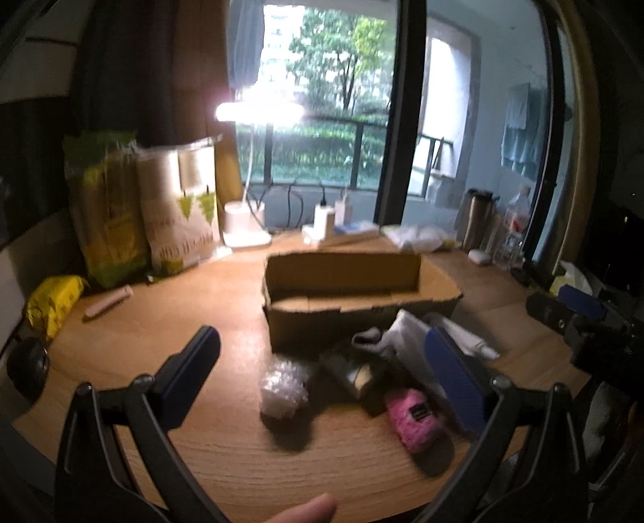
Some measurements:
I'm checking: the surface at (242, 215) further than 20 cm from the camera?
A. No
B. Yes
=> B. Yes
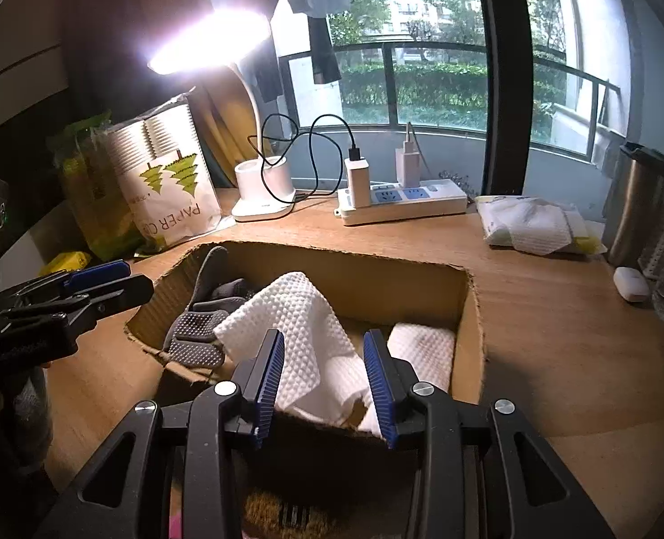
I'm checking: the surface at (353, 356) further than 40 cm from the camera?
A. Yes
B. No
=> B. No
